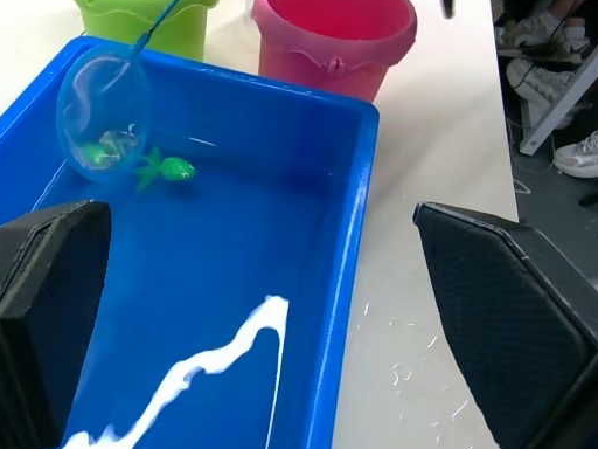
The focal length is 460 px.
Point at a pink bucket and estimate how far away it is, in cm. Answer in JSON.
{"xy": [336, 25], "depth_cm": 34.3}
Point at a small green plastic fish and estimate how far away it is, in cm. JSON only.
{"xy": [173, 170], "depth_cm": 29.1}
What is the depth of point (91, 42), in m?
0.289
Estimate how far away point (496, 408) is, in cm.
7.3
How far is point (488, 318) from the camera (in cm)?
7.4
